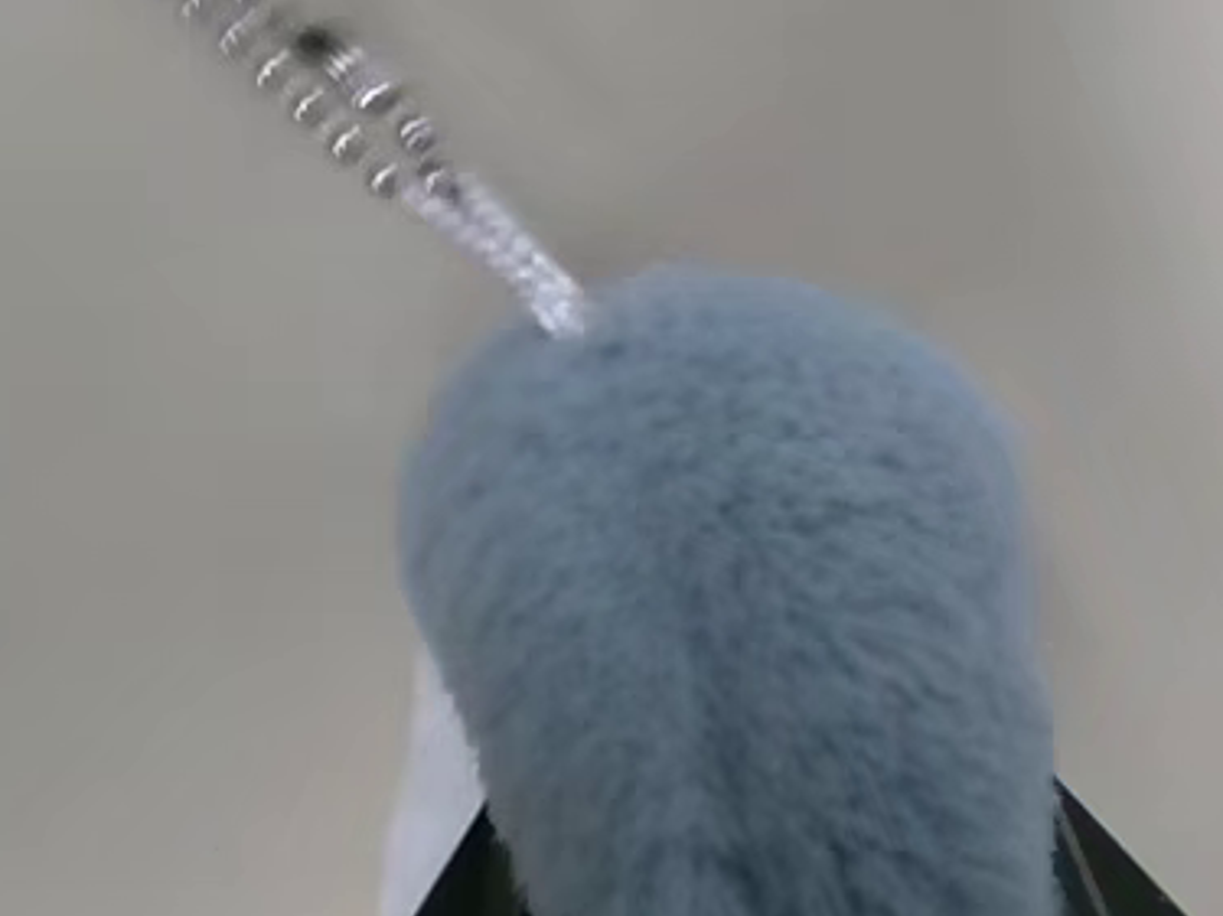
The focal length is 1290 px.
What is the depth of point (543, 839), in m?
0.066
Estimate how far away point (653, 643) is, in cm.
6.7
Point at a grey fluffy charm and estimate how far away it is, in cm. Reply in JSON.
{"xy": [735, 790], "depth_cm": 6.4}
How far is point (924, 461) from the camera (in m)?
0.072
